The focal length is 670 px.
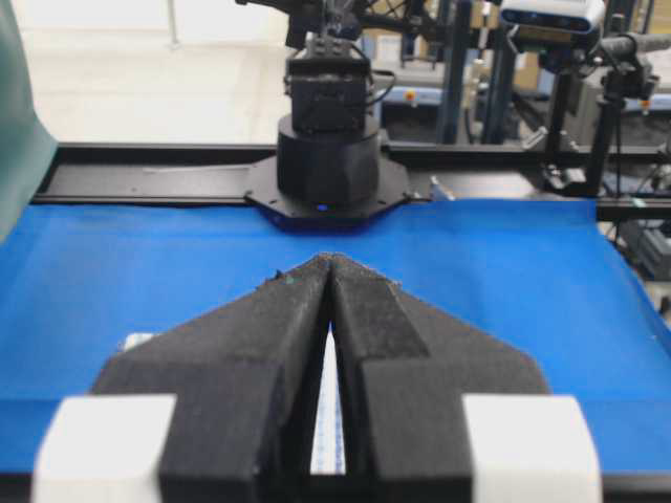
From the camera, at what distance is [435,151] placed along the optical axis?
94.0 centimetres

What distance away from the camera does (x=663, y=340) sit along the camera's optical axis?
0.101 m

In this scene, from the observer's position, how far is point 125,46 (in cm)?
412.3

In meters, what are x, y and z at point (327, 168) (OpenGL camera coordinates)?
(0.004, 0.089, -0.751)

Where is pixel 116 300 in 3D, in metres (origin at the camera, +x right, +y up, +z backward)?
(-0.039, -0.010, -0.124)

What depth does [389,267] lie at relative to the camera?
69.1 cm

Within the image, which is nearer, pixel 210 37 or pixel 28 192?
pixel 28 192

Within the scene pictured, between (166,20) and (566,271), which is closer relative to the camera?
(566,271)

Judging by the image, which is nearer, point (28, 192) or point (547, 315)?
point (547, 315)

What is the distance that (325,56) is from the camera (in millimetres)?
720

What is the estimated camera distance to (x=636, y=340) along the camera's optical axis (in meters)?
0.101

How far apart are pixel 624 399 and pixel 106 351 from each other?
3.15 inches

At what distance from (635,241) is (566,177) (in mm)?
142

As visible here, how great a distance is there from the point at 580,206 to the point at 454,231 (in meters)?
0.161

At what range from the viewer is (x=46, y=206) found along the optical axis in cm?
79.8

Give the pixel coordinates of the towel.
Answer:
(327,410)

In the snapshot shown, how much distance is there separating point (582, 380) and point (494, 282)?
42mm

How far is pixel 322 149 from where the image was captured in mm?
739
